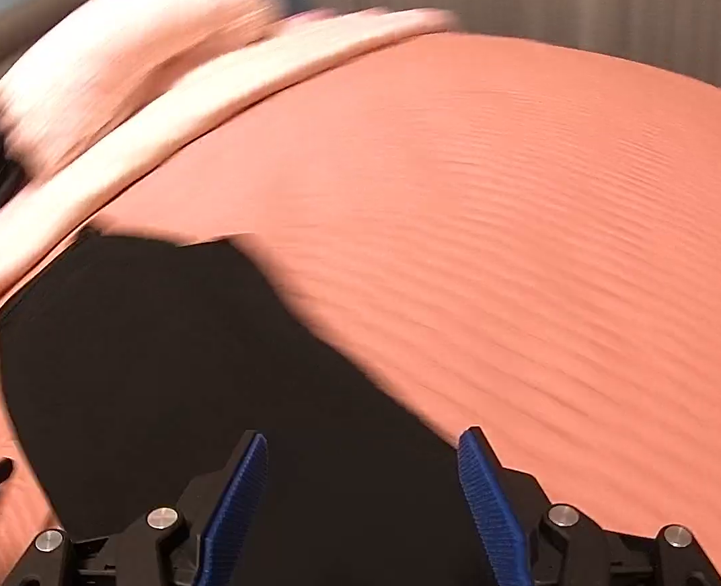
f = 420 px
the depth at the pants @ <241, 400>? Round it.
roughly 26 centimetres
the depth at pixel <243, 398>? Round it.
roughly 26 centimetres
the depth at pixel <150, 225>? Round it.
roughly 49 centimetres
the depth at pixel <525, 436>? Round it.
roughly 21 centimetres
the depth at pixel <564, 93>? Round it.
roughly 57 centimetres
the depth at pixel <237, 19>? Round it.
roughly 91 centimetres
